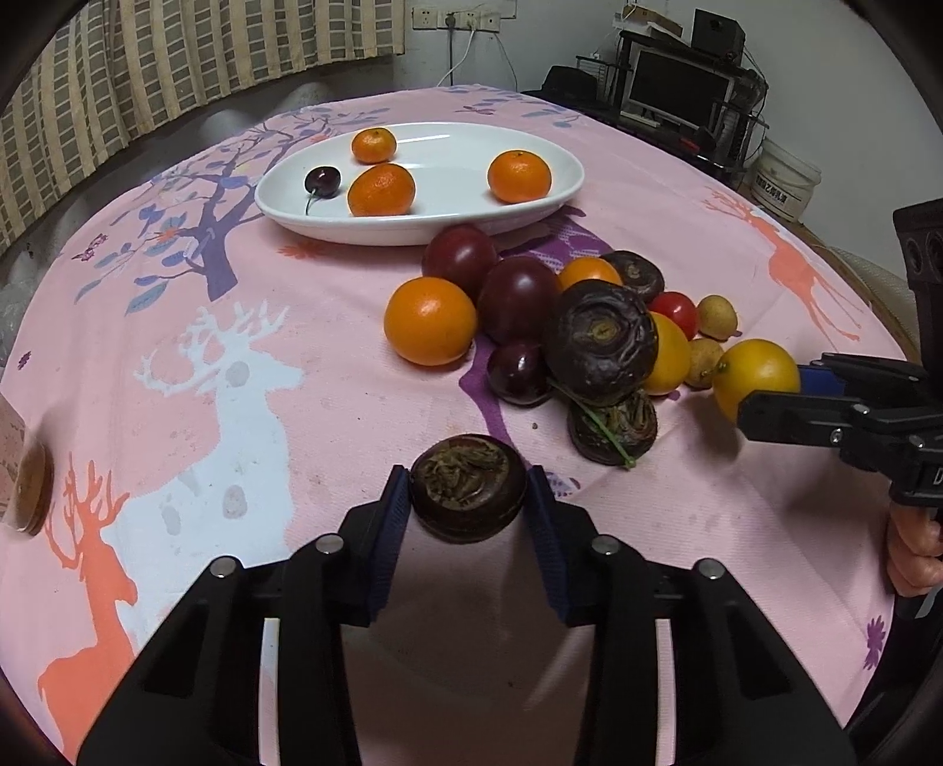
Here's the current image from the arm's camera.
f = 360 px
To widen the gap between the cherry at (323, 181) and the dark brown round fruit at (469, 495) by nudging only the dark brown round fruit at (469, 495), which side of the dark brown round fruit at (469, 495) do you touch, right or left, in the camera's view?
Left

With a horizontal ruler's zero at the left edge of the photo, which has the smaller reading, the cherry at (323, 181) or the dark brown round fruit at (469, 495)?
The cherry

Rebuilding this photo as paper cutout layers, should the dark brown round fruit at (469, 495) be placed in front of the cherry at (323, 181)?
Yes

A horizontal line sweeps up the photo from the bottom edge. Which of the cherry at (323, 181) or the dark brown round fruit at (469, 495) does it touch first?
The dark brown round fruit

